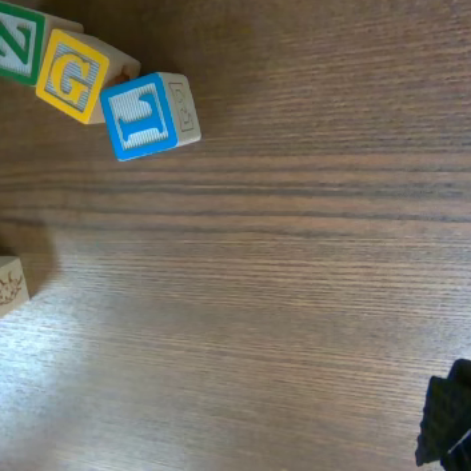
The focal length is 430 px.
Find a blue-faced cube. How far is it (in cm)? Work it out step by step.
Location: (147, 104)
Edges: (107, 126), (193, 102)
Apparent size = √((193 - 107)² + (126 - 102)²) = 89 px
True size ≈ 3.9 cm
Distance = focal length × true size / apparent size = 430 × 3.9 / 89 = 18.8 cm
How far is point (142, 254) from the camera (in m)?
0.233
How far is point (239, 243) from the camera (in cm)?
21.2
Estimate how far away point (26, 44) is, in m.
0.188
